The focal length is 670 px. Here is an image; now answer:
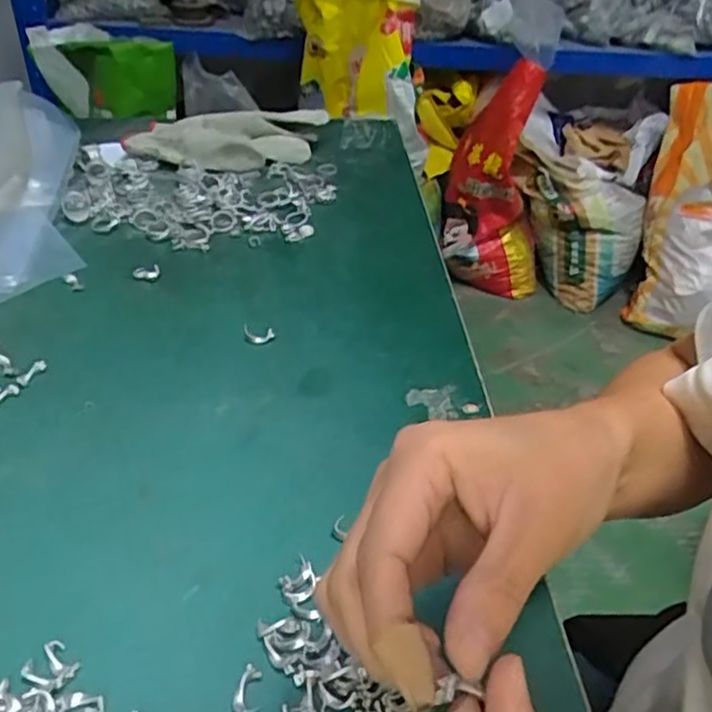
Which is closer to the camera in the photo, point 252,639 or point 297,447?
point 252,639

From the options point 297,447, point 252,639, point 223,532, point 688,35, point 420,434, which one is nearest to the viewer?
point 420,434

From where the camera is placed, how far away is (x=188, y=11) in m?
1.75

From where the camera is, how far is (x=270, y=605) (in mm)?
321

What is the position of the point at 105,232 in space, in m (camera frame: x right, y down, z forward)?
(-0.215, -0.106, 0.575)

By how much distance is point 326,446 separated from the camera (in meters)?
0.40

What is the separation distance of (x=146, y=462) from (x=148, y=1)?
5.440 ft

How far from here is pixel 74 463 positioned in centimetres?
38.2

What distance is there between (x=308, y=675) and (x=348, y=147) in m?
0.58

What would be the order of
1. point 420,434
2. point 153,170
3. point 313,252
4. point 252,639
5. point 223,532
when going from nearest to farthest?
point 420,434 → point 252,639 → point 223,532 → point 313,252 → point 153,170

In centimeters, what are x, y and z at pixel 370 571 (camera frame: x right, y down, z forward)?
(0.4, 6.1, 19.0)

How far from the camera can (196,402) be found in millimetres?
422

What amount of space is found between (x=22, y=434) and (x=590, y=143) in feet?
6.00

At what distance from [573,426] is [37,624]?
0.826 feet

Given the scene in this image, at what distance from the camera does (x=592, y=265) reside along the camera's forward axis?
178.3cm

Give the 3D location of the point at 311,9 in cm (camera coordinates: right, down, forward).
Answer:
(-9.8, -76.3, 147.8)

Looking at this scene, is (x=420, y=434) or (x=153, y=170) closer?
(x=420, y=434)

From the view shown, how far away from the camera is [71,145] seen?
2.072 ft

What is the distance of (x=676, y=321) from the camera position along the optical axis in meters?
1.68

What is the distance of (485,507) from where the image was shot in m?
0.21

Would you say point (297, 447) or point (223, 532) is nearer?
point (223, 532)

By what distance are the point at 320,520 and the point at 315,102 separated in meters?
1.46

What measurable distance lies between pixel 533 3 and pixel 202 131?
1.30 meters
